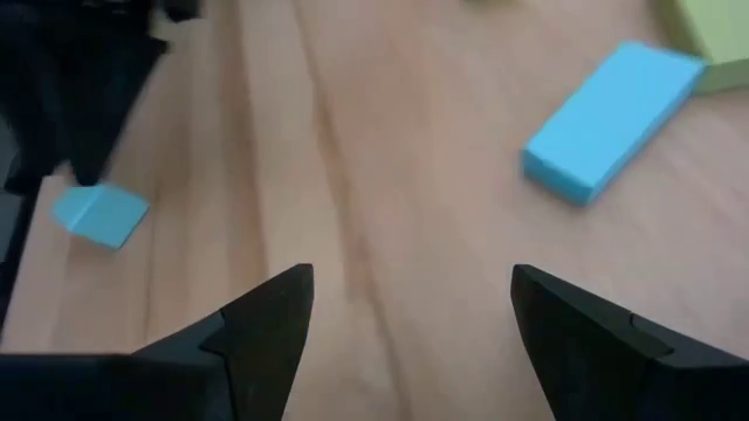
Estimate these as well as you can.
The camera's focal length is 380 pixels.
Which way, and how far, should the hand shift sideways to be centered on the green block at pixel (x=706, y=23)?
Lining my fingers up with the green block at pixel (x=706, y=23) takes a sideways move of 108 mm to the right.
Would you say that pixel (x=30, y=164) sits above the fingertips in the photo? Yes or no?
Yes.
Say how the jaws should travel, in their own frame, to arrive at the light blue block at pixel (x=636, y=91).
The TCP reaches the light blue block at pixel (x=636, y=91) after a tool-frame translation of 82 mm to the right, 49 mm up and 45 mm forward.
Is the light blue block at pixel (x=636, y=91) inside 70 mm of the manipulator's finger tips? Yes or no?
no
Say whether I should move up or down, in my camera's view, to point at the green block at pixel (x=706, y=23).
In my own camera frame, to point at the green block at pixel (x=706, y=23) I have to go up.
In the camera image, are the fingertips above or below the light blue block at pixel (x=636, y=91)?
The fingertips appear below the light blue block at pixel (x=636, y=91) in the camera image.
